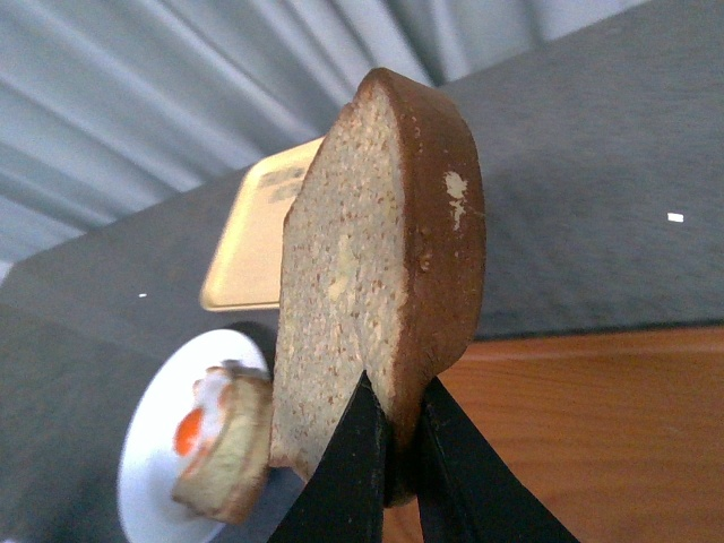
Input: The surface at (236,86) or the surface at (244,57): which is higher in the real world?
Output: The surface at (244,57).
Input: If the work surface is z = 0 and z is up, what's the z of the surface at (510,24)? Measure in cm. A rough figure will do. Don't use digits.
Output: Four centimetres.
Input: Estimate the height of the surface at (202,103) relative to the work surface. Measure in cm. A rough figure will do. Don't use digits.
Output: Eleven centimetres.
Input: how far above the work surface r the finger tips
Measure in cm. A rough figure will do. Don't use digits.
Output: Twenty-one centimetres.
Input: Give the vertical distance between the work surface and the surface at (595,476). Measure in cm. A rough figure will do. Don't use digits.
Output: Zero centimetres.
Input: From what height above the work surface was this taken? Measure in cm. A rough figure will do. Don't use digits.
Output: Twenty-nine centimetres.
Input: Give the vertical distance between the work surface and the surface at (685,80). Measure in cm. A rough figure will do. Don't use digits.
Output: Zero centimetres.
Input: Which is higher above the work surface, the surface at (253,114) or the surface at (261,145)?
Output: The surface at (253,114).
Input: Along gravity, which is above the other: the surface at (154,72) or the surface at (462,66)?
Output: The surface at (154,72).
